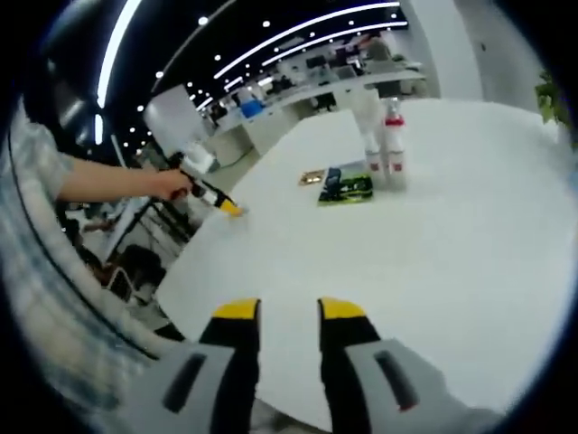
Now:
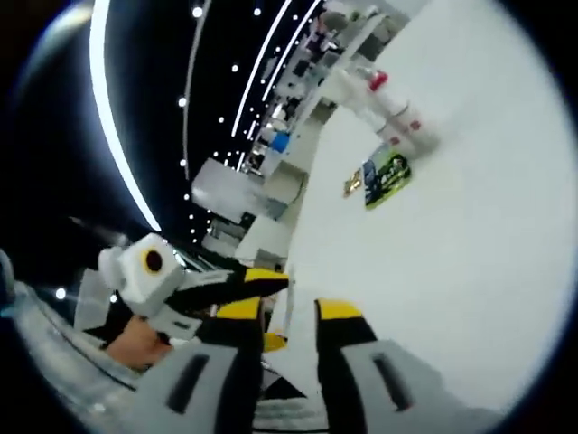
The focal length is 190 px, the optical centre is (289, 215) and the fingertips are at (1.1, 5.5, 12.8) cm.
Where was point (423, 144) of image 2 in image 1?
[393, 182]
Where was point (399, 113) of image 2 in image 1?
[393, 152]
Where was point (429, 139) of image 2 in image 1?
[401, 182]
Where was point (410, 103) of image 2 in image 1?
[405, 151]
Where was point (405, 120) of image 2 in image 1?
[393, 159]
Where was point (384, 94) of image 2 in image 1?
[393, 133]
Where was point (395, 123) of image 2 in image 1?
[384, 156]
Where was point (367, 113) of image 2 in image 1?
[370, 136]
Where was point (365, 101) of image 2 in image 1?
[375, 127]
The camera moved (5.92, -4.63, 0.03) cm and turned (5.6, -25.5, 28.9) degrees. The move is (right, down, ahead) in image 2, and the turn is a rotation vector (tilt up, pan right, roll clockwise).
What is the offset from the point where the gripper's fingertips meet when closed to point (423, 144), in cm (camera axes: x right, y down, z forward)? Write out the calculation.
Match in image 1: (393, 182)
Lens distortion: too large to triangulate
Depth ≈ 21.7 cm
Right of the camera ≈ 20.1 cm
Down from the camera ≈ -10.7 cm
Offset = (right, down, depth) - fingertips = (20.1, -10.7, 21.7) - (1.1, 5.5, 12.8) = (19.0, -16.2, 8.9) cm
Is that point where the fingertips would close? no
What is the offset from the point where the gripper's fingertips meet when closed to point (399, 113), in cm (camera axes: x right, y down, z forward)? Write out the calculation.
Match in image 1: (393, 152)
Lens distortion: too large to triangulate
Depth ≈ 19.5 cm
Right of the camera ≈ 14.8 cm
Down from the camera ≈ -13.7 cm
Offset = (right, down, depth) - fingertips = (14.8, -13.7, 19.5) - (1.1, 5.5, 12.8) = (13.7, -19.2, 6.7) cm
Is that point where the fingertips would close? no
